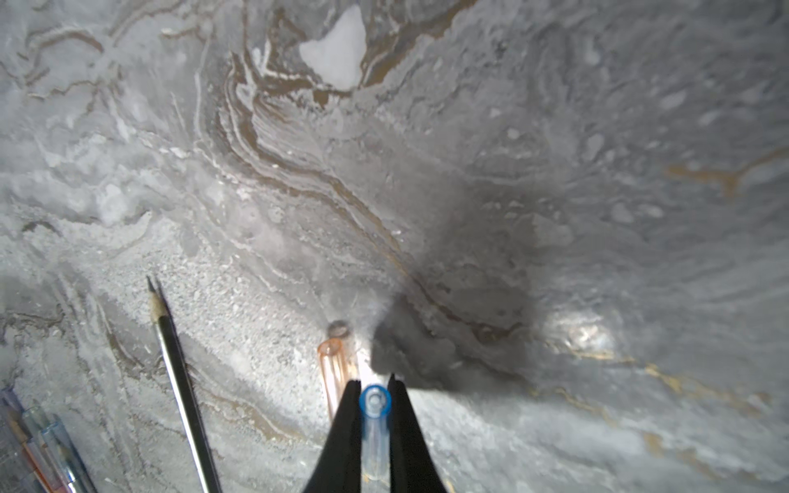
Taken left-right from the claw, the black pencil at column 182, row 383 is located 10 centimeters left.
Only counting the approach direction, the black pencil at column 182, row 383 is forward of the fingertip plane by 3 centimeters.
